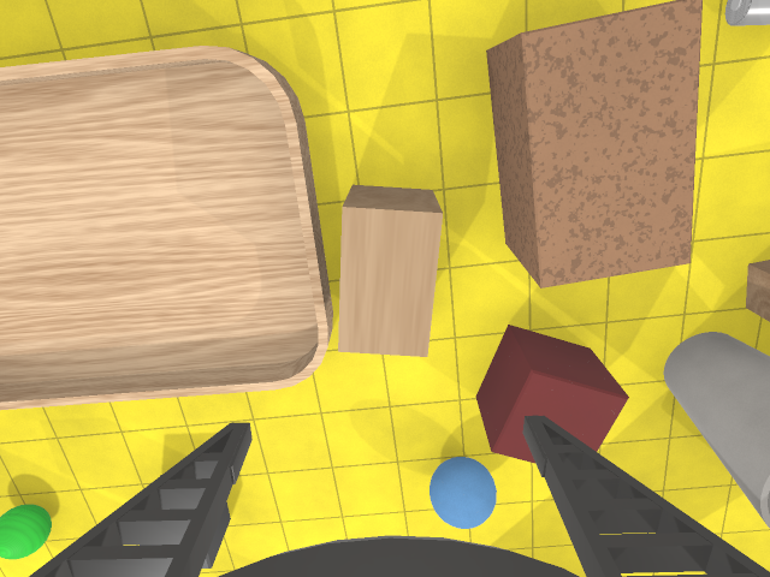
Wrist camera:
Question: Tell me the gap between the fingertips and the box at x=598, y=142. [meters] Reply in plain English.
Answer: Measured from the fingertips, the box at x=598, y=142 is 0.137 meters away.

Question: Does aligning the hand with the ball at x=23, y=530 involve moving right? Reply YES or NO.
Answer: NO

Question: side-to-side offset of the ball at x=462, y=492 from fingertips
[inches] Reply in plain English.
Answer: In the left-right direction, the ball at x=462, y=492 is displaced from the claw by 1.9 inches right.

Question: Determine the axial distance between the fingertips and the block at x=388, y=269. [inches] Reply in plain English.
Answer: The forward distance from the fingertips along the gripper's pointing direction to the block at x=388, y=269 is 4.2 inches.

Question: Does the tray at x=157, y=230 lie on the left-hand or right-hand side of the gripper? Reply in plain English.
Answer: With the gripper as reference, the tray at x=157, y=230 sits to the left.

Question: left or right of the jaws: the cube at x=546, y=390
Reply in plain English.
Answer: Relative to the end effector, the cube at x=546, y=390 falls on the right.

